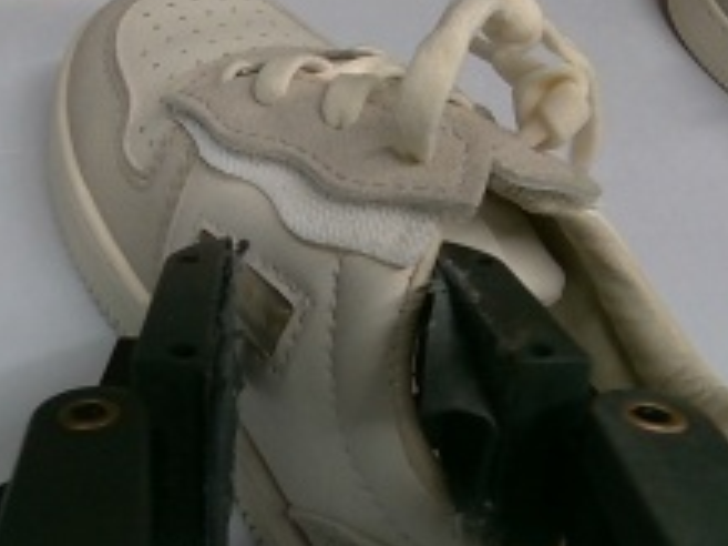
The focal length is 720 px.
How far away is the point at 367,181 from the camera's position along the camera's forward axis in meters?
0.09

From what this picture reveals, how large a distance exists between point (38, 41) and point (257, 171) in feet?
0.39

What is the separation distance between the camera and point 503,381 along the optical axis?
0.08m

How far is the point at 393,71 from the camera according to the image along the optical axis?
0.12 m

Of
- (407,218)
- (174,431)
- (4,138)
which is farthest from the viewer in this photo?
(4,138)

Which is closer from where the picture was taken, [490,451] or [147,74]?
[490,451]

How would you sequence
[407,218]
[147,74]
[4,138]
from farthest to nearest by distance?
[4,138] > [147,74] > [407,218]

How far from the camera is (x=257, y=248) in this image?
0.10 metres

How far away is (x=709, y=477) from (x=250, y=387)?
0.06 meters

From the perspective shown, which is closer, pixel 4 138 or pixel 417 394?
pixel 417 394

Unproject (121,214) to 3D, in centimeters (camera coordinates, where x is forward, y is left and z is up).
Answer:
(12.6, 4.4, 1.0)

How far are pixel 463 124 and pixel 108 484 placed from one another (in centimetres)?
6.6

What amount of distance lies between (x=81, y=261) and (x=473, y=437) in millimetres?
97

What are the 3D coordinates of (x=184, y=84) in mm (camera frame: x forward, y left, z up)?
(120, 31, 32)

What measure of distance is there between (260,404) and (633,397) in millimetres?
47

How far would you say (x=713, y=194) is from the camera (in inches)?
10.28

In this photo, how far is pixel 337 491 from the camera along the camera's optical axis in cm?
9.4

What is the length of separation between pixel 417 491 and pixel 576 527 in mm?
18

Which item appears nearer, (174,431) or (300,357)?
(174,431)

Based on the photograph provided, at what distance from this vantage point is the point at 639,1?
1.070ft

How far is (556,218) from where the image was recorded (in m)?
0.11

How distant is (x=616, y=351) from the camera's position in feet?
0.37

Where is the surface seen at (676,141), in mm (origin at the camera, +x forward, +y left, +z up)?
(272, -109, 47)
